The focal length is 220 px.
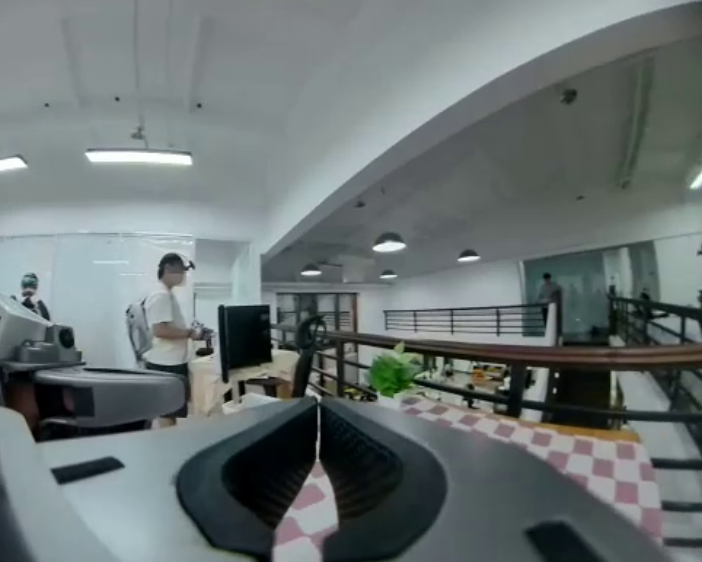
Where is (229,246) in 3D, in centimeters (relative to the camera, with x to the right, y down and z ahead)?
(-204.5, -60.8, 337.8)

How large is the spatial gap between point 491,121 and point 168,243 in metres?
4.91

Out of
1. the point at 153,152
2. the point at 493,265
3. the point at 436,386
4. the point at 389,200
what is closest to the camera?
the point at 436,386

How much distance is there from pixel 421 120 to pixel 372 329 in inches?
294.95

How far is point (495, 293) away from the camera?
5512mm

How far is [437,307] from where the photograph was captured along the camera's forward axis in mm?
6805

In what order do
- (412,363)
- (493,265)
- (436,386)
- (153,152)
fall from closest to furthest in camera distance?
(412,363), (436,386), (153,152), (493,265)

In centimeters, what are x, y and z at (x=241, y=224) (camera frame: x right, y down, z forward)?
(-178.2, -94.8, 329.6)

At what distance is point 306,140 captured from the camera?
7.427ft

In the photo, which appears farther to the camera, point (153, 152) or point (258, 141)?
point (258, 141)

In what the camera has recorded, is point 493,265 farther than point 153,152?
Yes

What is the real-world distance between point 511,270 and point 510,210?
58.71 inches

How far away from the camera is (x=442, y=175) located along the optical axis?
12.357ft

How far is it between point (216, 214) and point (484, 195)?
17.165ft

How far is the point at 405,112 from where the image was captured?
3.878ft

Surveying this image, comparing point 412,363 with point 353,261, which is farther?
point 353,261

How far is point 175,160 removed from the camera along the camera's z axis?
1.82 m

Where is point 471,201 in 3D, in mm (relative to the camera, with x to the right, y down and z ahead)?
(2715, -1780, 4629)

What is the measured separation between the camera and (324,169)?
6.418 ft

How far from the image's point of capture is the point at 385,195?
14.370 feet

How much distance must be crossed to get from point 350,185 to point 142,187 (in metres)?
3.22

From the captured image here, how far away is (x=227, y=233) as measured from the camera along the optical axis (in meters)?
3.17

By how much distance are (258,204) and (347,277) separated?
12.251ft
